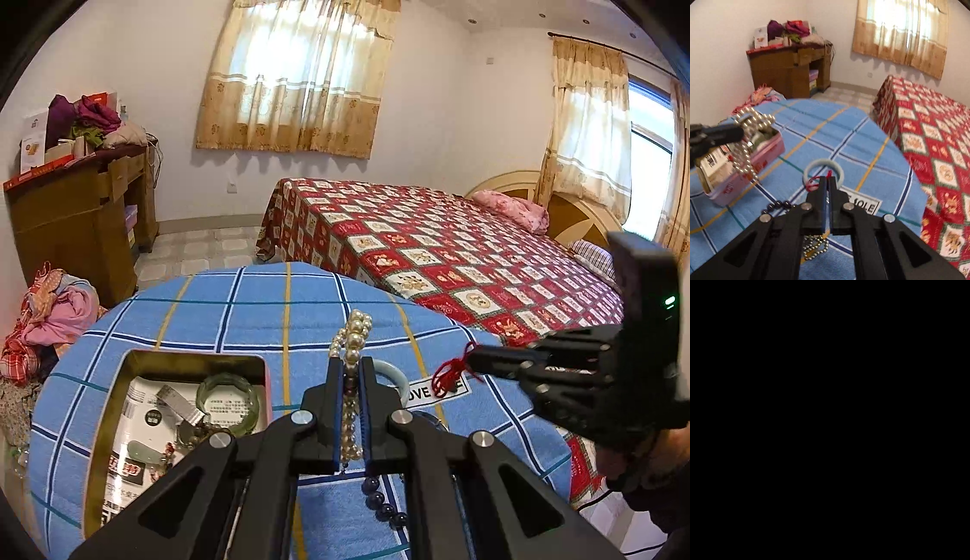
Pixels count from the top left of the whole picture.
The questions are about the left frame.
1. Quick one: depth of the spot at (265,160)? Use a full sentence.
The camera sees the spot at (265,160) at a depth of 1.88 m.
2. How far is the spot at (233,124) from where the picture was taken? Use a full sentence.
From the viewpoint of this photo, the spot at (233,124) is 1.53 m away.
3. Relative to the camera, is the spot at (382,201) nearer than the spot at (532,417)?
no
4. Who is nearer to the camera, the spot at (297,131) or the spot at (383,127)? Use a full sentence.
Of the spot at (297,131) and the spot at (383,127), the one in front from the camera's view is the spot at (297,131).
